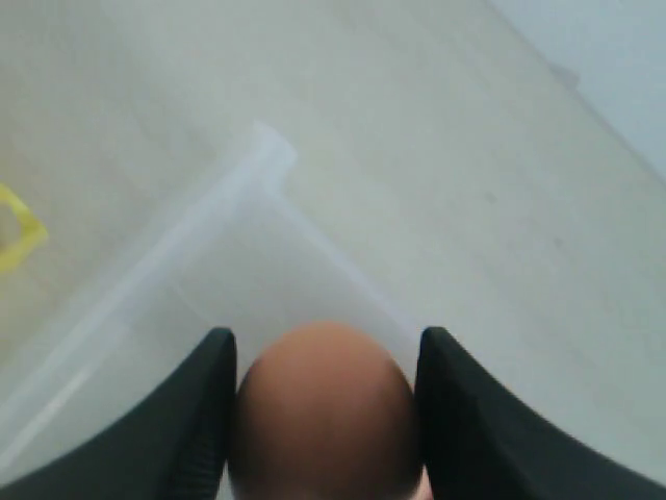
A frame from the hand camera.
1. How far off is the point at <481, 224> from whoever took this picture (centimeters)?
Around 30.8 cm
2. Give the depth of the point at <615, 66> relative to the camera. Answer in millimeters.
Around 365 mm
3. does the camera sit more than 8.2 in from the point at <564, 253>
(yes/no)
Yes
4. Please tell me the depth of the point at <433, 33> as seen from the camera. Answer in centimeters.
Around 34.5 cm
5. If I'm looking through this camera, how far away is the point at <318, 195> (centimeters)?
Around 28.3 cm
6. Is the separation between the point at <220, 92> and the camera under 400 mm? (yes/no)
Yes
